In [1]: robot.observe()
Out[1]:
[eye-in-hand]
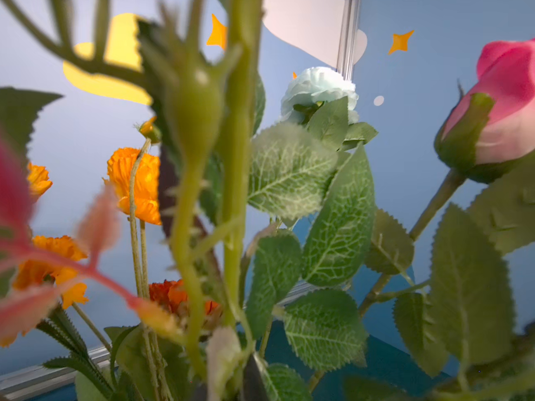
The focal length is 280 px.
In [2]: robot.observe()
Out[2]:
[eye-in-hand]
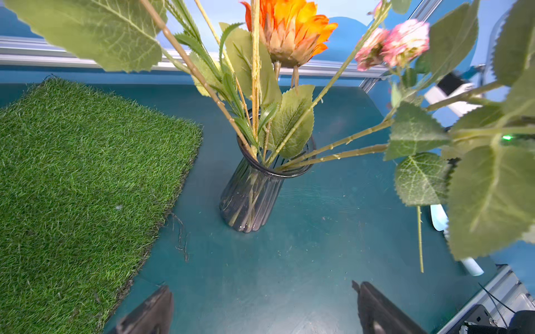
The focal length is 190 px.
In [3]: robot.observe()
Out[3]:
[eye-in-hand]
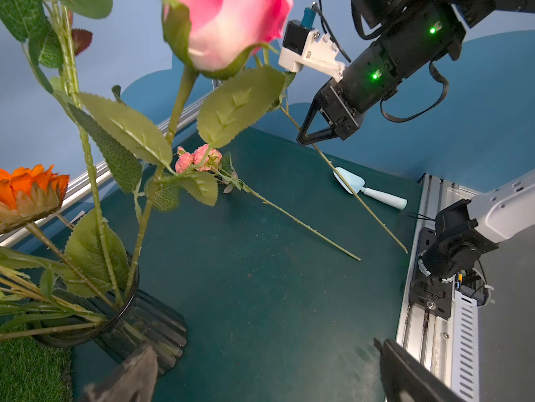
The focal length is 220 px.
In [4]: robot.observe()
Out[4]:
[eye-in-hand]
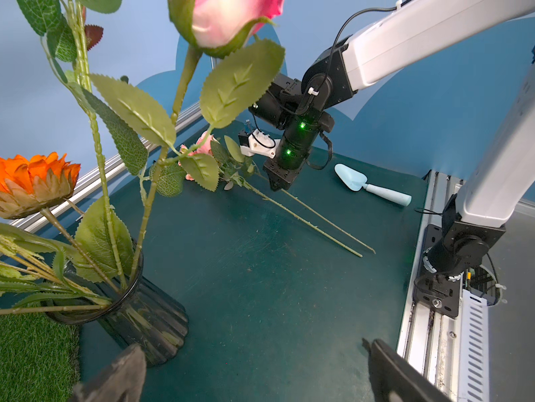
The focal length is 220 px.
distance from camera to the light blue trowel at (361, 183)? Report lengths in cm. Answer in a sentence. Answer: The picture puts the light blue trowel at (361, 183) at a depth of 59.9cm.
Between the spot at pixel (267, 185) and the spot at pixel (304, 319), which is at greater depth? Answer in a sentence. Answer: In this photo, of the spot at pixel (267, 185) and the spot at pixel (304, 319), the more distant one is the spot at pixel (267, 185).
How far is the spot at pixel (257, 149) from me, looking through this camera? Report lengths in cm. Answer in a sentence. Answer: The spot at pixel (257, 149) sits 46.9cm from the camera.
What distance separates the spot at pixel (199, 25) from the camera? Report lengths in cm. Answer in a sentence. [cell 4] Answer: From the lens, the spot at pixel (199, 25) is about 9.8cm away.
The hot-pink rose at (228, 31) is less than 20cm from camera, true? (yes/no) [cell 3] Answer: yes
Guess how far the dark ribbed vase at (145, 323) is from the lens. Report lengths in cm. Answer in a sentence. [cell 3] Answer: From where the picture was taken, the dark ribbed vase at (145, 323) is about 26.4cm away.
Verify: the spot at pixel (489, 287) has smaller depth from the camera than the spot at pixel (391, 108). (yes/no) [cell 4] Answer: yes
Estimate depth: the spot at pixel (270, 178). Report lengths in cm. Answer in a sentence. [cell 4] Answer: The range from the camera to the spot at pixel (270, 178) is 47.1cm.
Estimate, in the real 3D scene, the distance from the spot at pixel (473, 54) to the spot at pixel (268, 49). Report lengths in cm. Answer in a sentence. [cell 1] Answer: The spot at pixel (473, 54) and the spot at pixel (268, 49) sit about 42.5cm from each other.
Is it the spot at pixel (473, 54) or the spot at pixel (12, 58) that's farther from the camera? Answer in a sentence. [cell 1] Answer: As for the spot at pixel (473, 54) and the spot at pixel (12, 58), the farther away is the spot at pixel (473, 54).
